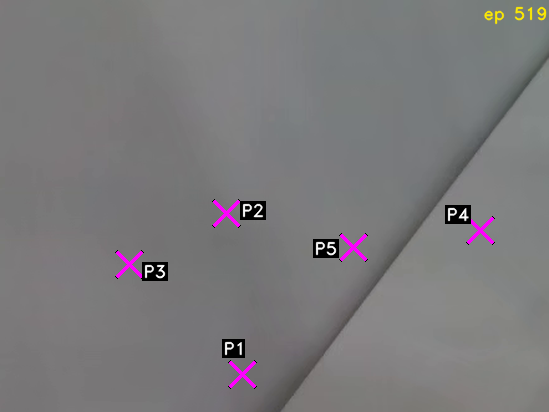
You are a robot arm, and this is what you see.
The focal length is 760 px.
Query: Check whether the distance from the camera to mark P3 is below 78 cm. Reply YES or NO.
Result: YES
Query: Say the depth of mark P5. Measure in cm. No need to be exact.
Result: About 53 cm.
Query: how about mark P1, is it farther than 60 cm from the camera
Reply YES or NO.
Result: NO
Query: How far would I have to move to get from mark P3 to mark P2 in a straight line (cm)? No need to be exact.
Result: About 7 cm, straight-line.
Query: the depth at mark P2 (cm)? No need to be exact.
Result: 43 cm from the camera.
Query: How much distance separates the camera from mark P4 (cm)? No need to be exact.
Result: I'd estimate 56 cm.
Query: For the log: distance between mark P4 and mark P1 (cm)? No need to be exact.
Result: 22 cm or so.
